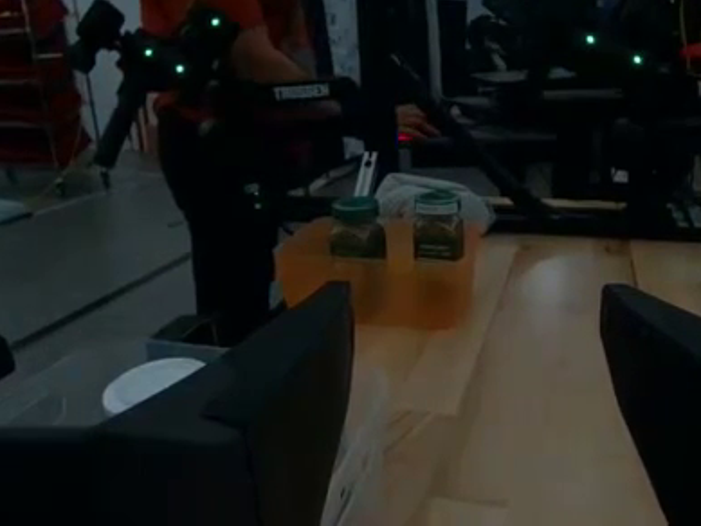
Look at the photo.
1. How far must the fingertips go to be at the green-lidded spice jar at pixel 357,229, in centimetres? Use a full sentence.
The gap from the gripper tips to the green-lidded spice jar at pixel 357,229 is around 44.6 centimetres.
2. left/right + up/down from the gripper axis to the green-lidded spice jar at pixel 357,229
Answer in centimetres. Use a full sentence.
Move the gripper 8.0 centimetres to the left and 15.9 centimetres down.
